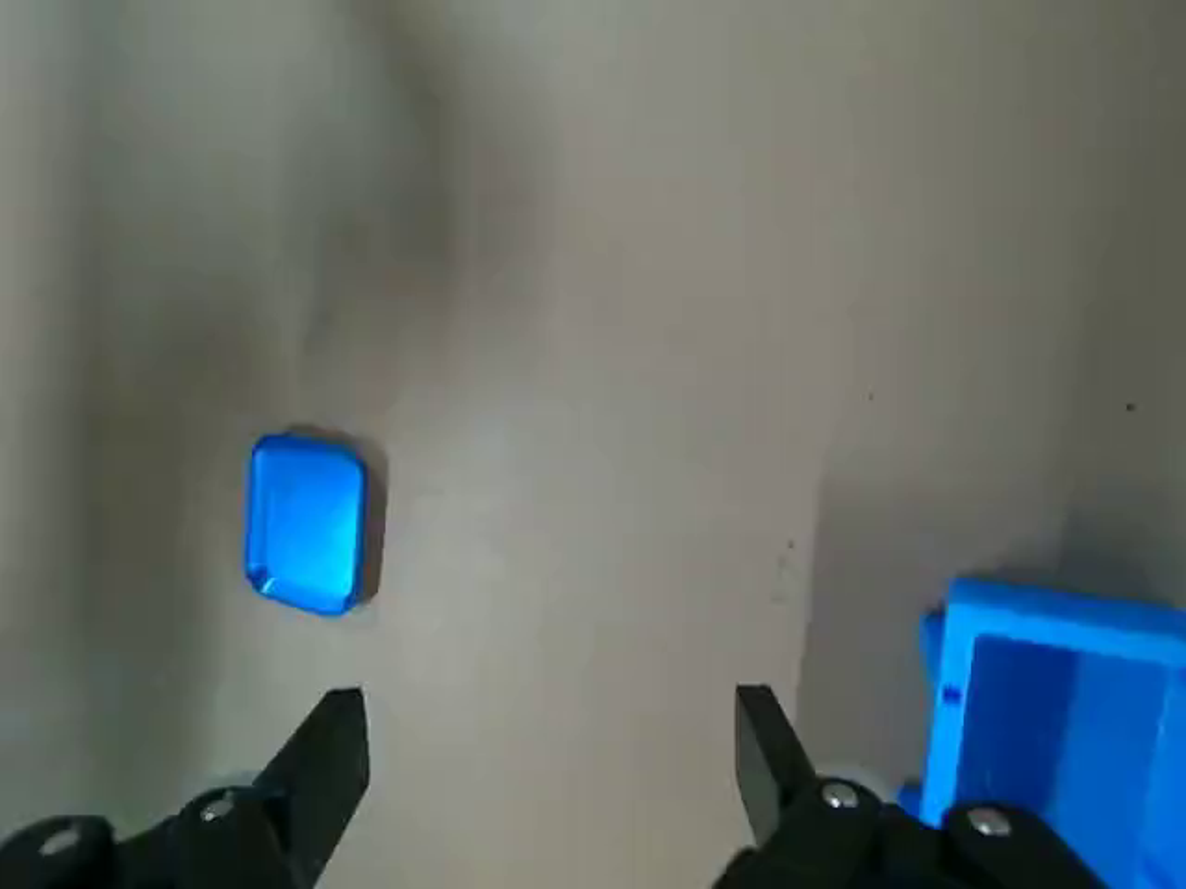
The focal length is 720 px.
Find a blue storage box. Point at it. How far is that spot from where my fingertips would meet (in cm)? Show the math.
Where the fingertips would meet: at (556, 699), depth ≈ 15.6 cm
Blue storage box: at (306, 482), depth ≈ 44.9 cm
Ahead = object depth - fingertip depth = 44.9 - 15.6 = 29.3 cm
Right of the fingertips ≈ -17.3 cm
Down from the fingertips ≈ -3.3 cm
Distance = √(ahead² + right² + down²) = √(29.3² + (-17.3)² + (-3.3)²) = 34.2 cm
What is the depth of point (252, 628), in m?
0.488
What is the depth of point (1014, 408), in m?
0.317
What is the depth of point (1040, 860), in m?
0.085
